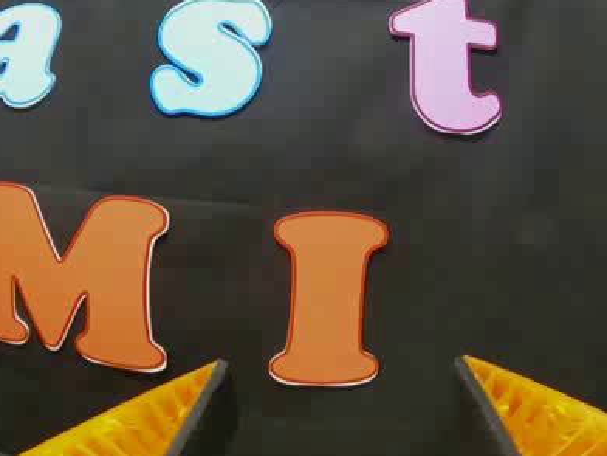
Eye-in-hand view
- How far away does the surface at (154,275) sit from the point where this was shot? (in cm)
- 71.2 cm.
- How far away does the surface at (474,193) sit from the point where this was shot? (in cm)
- 72.4 cm.
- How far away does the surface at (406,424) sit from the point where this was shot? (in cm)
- 70.0 cm.
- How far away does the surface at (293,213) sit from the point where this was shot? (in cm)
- 72.0 cm.
